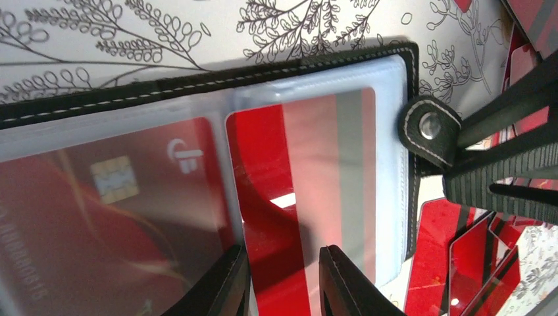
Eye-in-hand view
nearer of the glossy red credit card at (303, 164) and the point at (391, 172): glossy red credit card at (303, 164)
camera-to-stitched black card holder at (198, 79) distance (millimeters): 79
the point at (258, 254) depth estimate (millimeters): 91
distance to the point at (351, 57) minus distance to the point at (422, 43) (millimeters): -20
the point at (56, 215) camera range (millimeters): 67
